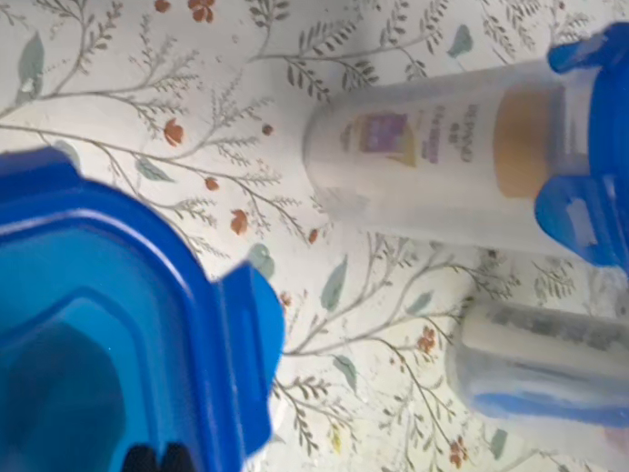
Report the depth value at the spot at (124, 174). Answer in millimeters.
Approx. 252 mm.
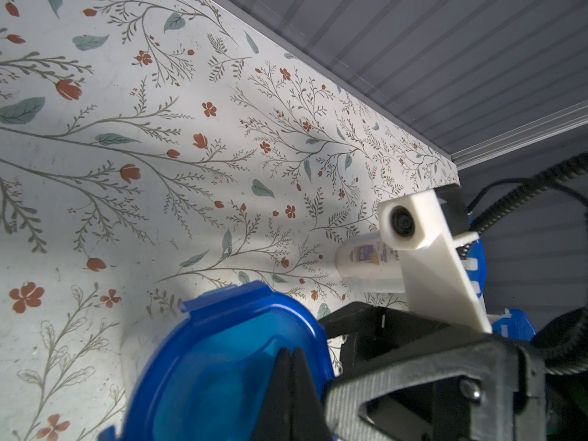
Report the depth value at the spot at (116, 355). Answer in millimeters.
Approx. 177 mm.
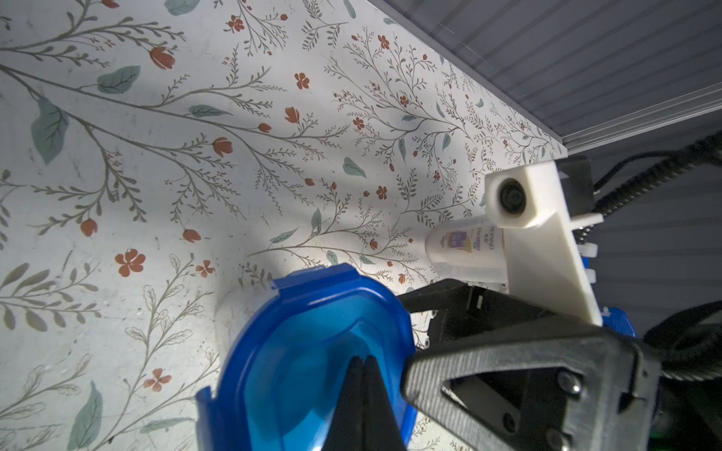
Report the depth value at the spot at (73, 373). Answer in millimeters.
Approx. 156 mm.
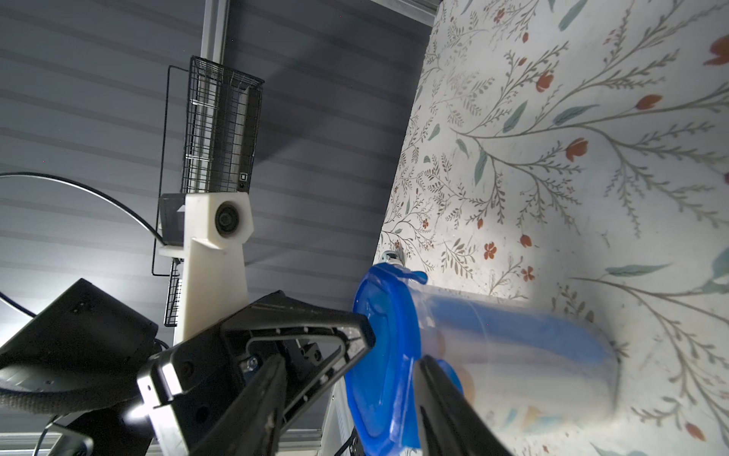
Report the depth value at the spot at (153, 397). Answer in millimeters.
Approx. 111 mm.
